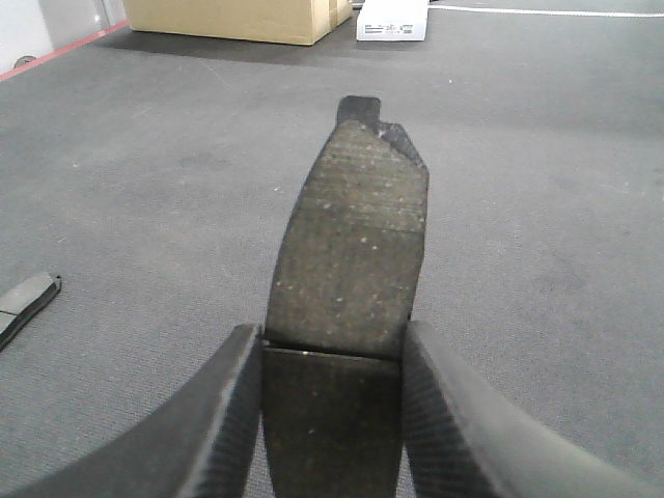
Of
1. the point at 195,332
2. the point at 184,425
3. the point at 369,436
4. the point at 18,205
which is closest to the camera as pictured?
the point at 184,425

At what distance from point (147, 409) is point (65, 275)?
0.196 meters

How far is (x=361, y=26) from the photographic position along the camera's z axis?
106.3 centimetres

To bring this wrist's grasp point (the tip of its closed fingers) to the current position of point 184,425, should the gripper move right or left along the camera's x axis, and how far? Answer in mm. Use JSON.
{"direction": "left", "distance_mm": 21}

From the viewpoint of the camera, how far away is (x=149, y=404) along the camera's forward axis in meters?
0.380

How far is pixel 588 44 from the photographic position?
1.007 meters

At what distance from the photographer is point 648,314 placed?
1.415 feet

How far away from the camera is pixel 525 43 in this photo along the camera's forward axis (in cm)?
102.9

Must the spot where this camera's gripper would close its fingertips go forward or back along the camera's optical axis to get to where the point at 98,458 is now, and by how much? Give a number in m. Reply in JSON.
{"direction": "back", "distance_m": 0.054}

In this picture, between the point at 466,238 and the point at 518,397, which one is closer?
the point at 518,397

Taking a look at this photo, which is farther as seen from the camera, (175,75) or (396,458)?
(175,75)

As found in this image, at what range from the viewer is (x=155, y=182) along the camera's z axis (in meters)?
0.638

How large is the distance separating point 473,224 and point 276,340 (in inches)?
17.79

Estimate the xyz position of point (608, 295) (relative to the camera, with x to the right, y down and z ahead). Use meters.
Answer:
(0.242, 0.055, 0.451)

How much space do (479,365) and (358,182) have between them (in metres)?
0.315

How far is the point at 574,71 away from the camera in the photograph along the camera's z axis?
895 mm

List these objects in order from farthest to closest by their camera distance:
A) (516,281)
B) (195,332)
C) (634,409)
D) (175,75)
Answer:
(175,75) > (516,281) > (195,332) > (634,409)

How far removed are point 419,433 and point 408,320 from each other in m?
0.028

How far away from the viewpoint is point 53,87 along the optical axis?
36.54 inches

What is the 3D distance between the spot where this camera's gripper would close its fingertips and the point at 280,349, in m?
0.012

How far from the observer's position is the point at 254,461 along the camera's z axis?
0.342m

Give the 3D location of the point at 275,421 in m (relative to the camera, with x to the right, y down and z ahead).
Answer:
(-0.013, 0.046, 0.125)

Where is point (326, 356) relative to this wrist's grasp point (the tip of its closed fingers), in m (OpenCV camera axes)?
(-0.001, -0.001, 0.002)

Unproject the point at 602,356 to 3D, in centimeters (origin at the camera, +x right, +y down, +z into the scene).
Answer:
(21.0, 9.6, 39.9)

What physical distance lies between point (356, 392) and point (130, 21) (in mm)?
1275

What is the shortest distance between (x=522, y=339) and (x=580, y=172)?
298 mm
